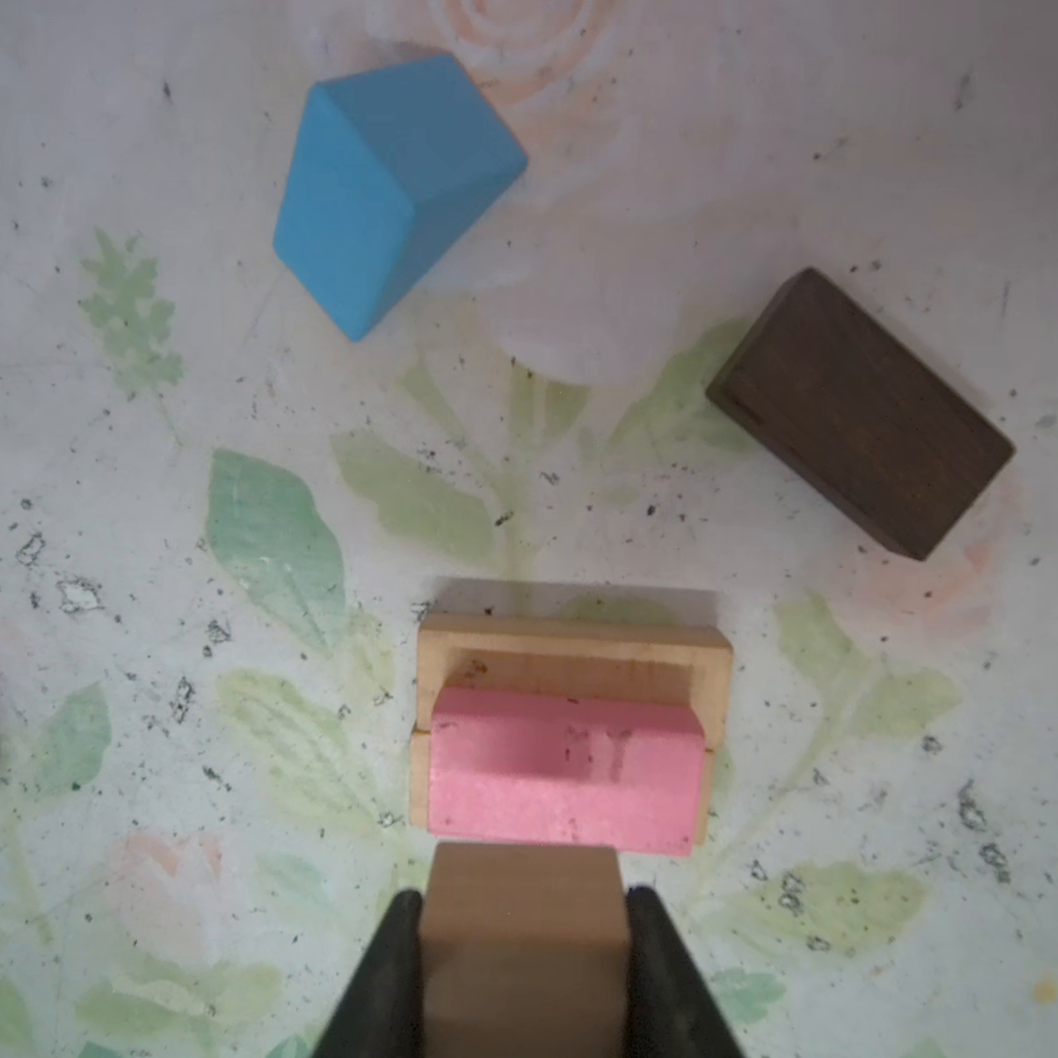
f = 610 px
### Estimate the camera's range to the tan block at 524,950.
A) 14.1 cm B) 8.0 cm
B) 8.0 cm

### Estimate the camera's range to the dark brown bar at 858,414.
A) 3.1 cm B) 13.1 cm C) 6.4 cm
B) 13.1 cm

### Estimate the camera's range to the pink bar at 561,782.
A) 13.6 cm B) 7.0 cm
A) 13.6 cm

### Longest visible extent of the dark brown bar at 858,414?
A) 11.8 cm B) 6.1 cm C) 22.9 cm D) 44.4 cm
B) 6.1 cm

